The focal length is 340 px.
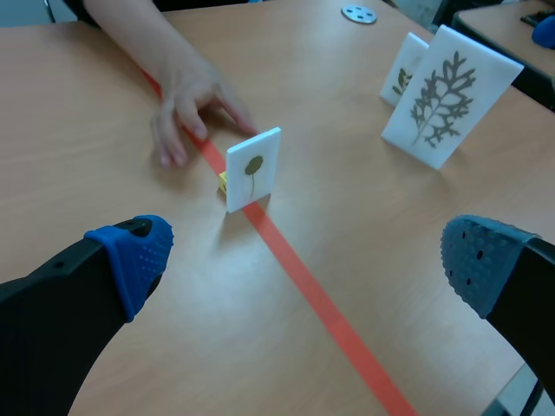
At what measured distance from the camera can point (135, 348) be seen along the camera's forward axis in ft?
0.847

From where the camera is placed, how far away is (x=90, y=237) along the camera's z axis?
0.085 meters

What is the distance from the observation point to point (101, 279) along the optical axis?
0.082m

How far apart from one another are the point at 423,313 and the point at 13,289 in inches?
12.74

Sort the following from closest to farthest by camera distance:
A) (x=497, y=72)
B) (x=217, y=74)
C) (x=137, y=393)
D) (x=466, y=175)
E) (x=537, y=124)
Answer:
(x=137, y=393)
(x=497, y=72)
(x=217, y=74)
(x=466, y=175)
(x=537, y=124)

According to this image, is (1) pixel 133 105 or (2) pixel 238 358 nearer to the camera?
(2) pixel 238 358

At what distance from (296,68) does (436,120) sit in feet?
0.764

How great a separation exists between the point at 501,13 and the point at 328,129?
710 mm

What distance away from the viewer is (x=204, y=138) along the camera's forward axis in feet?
1.228

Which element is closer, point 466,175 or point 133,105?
point 133,105

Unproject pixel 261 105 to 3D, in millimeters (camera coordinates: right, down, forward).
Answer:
(-25, -149, 460)

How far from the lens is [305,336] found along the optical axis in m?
0.286

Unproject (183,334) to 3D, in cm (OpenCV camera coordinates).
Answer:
(-7.7, 9.5, 27.0)

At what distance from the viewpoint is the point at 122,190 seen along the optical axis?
341 millimetres

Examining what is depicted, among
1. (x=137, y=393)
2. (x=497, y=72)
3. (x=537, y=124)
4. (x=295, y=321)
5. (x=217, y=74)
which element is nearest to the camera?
(x=137, y=393)

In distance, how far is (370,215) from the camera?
0.378 m

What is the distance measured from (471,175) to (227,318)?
36.8cm

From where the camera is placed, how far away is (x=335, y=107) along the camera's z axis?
485mm

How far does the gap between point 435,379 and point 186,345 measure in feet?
0.679

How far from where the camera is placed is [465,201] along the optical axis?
1.371ft

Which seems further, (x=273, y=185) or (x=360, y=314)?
(x=273, y=185)

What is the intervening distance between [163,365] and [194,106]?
0.849 feet

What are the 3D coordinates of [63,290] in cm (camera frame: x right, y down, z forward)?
(-4.6, 1.6, 7.1)
